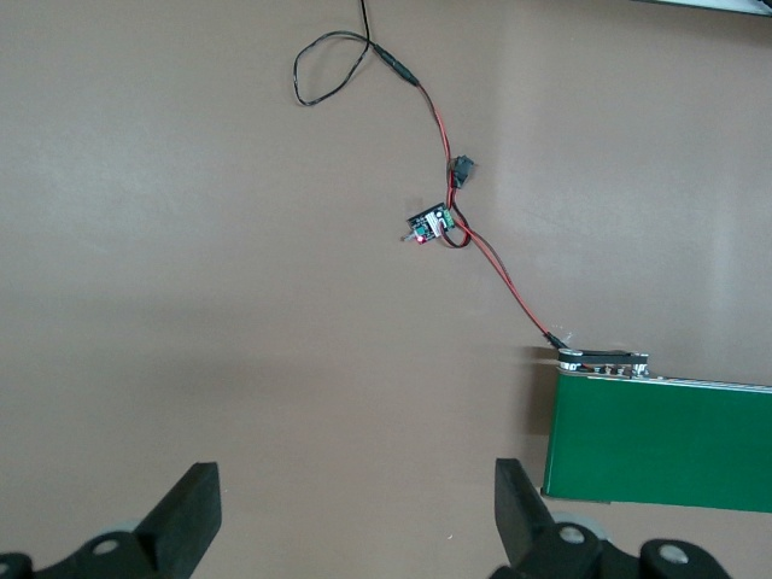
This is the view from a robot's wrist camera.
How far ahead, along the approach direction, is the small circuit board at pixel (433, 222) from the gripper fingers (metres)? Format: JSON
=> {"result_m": 0.423}
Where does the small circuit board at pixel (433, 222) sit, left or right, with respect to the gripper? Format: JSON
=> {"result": "right"}
